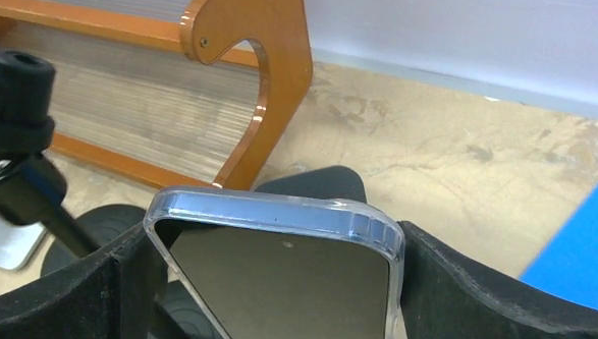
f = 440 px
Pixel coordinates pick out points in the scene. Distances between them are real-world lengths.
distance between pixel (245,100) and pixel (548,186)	29.3 centimetres
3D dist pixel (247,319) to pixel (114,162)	30.2 centimetres
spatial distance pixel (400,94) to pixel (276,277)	34.8 centimetres
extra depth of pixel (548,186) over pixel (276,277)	23.1 centimetres
